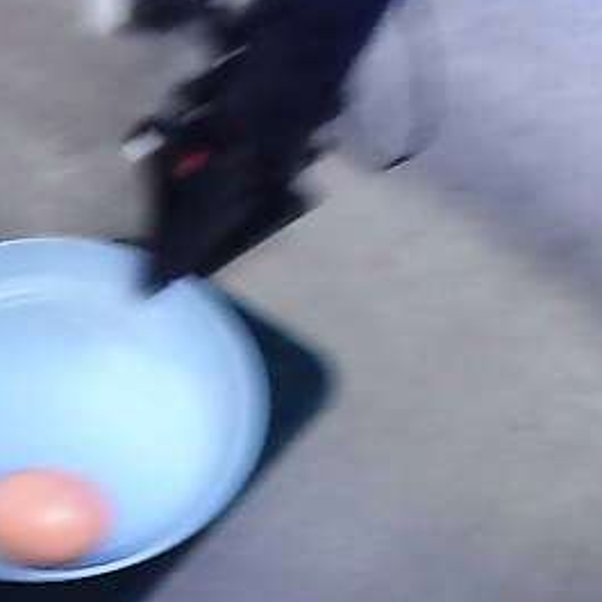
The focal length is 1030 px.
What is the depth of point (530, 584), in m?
0.498
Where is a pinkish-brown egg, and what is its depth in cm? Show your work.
Position in the image: (42, 516)
Edges: (43, 469), (43, 566)
Size in pixels = 566 − 469 = 97 px
True size ≈ 4.3 cm
Depth = focal length × true size ÷ size in pixels = 1030 × 4.3 ÷ 97 = 45.7 cm
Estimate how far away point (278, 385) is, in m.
0.557
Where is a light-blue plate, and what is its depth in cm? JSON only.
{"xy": [10, 357], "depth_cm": 54.9}
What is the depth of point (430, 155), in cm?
68.9
